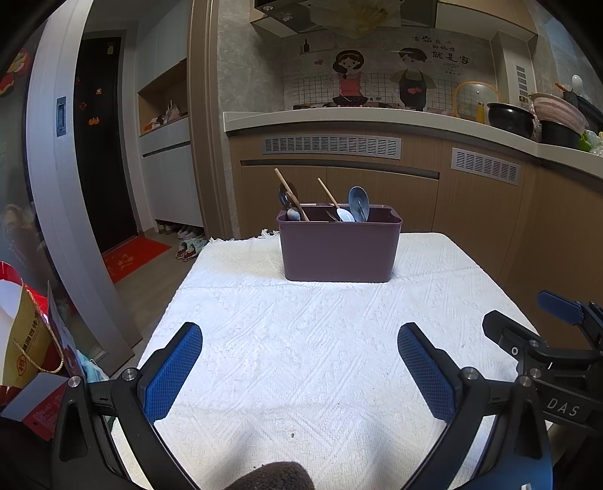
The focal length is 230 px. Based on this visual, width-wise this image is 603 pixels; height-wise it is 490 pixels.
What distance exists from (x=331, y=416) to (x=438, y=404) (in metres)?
0.16

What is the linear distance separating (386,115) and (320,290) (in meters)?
0.68

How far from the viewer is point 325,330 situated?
0.29 m

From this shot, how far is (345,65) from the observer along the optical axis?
105.4 cm

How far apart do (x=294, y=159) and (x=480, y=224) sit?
0.81m

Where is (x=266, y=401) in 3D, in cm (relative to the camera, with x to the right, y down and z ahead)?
(-3.4, 14.7, 20.1)

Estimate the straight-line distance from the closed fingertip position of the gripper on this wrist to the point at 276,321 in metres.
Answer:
0.18

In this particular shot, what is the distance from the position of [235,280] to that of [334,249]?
0.581ft

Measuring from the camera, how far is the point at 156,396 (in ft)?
0.20

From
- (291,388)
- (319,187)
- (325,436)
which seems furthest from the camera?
(319,187)

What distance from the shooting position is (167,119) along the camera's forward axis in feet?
5.17

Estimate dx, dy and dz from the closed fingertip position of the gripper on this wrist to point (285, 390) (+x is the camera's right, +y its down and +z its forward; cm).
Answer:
(-1.5, 10.5, 8.2)

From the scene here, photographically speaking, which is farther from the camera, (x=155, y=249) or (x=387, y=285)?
(x=155, y=249)

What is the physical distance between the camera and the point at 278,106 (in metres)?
1.30

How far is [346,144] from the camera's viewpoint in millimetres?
803

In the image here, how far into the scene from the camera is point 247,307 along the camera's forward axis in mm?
332

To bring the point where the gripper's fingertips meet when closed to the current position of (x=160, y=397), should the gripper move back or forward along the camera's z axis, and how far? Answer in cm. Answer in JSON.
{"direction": "back", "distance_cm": 6.7}

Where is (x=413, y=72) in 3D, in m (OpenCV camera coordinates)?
(0.652, -1.062, 0.904)

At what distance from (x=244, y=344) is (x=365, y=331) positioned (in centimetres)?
15.5

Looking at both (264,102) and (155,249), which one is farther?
(155,249)

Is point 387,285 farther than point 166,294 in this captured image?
No

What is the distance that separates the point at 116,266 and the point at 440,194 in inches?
85.44

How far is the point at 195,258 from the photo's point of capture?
1.51m

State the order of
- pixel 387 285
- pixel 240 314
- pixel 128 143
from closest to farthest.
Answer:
pixel 240 314 < pixel 387 285 < pixel 128 143

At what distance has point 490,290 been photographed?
1.042ft

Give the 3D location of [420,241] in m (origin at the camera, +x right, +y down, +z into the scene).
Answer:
(0.278, -0.034, 0.487)

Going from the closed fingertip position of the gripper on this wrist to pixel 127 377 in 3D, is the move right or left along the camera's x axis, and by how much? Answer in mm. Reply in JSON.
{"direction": "left", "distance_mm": 64}
